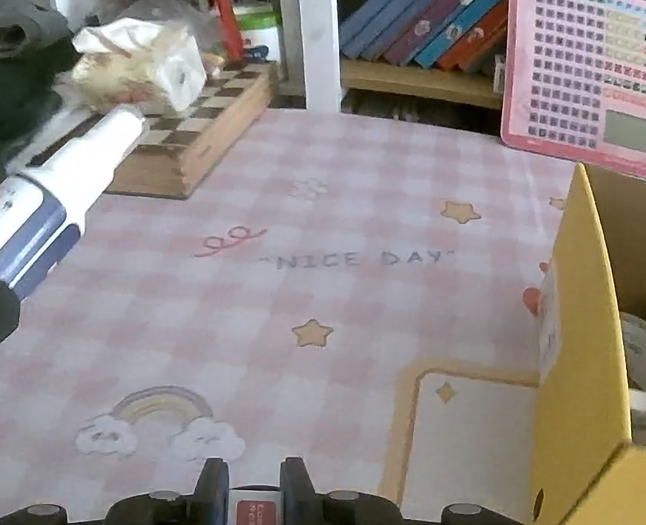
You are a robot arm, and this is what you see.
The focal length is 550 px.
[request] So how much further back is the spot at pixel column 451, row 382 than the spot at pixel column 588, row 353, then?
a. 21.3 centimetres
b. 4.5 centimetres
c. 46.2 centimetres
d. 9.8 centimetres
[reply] d.
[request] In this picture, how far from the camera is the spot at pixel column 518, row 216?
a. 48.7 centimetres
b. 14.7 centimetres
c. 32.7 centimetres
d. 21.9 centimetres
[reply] a.
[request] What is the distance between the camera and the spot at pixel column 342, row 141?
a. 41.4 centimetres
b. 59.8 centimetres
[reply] b.
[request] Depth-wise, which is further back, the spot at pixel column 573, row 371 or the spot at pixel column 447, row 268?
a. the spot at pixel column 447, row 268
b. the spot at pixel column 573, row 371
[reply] a.
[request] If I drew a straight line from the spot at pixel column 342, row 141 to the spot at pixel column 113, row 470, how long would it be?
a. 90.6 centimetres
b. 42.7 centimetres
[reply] b.
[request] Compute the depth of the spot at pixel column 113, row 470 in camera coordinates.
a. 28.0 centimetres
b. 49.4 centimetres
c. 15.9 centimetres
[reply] a.
